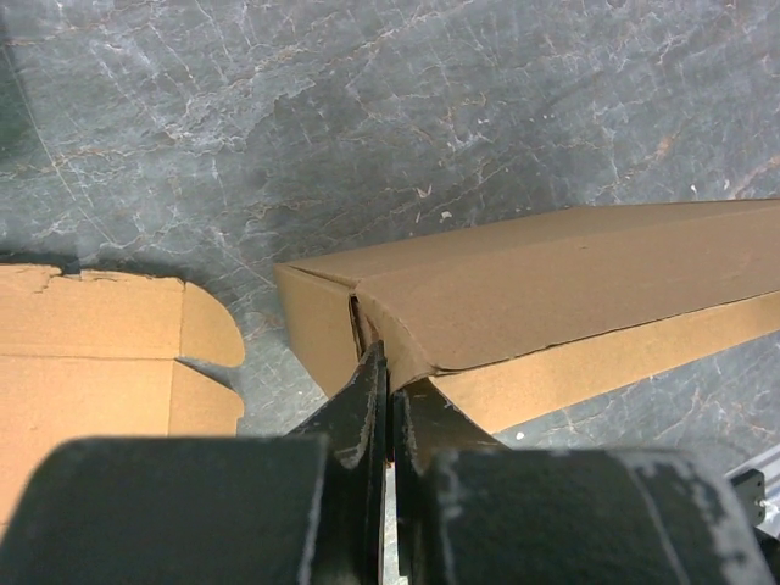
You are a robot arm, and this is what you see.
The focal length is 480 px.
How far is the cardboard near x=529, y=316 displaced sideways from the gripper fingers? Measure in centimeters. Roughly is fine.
Right 4 cm.
